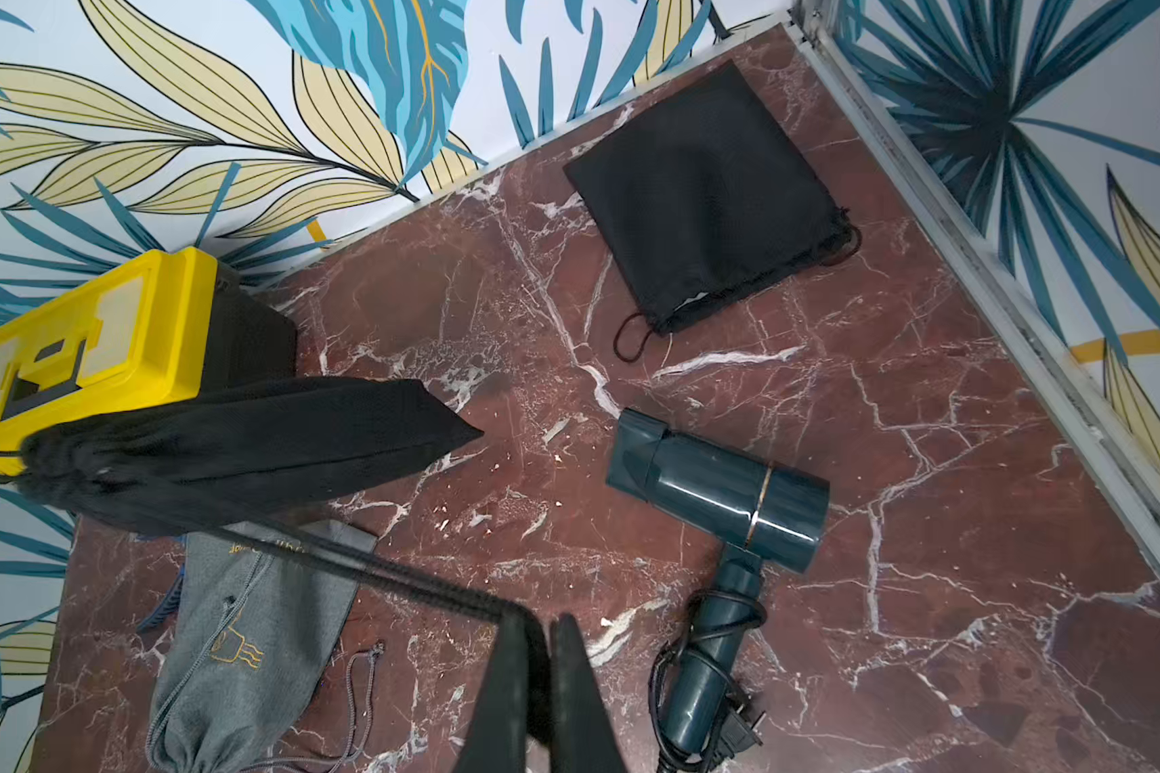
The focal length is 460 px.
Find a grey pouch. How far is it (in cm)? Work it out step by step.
Location: (261, 614)
Edges: (170, 650), (312, 693)
Span in the image = sqrt((312 - 170)^2 + (693 - 650)^2) = 148 px
Real span ≈ 14.0 cm
Distance = focal length * real span / span in the image = 460 * 14.0 / 148 = 43.5 cm
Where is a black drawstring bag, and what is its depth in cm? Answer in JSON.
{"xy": [712, 208], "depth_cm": 45.4}
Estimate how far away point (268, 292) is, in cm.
68.4
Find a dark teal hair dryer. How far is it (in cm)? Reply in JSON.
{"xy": [748, 501], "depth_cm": 32.1}
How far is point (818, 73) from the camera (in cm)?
48.1
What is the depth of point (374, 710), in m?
0.44
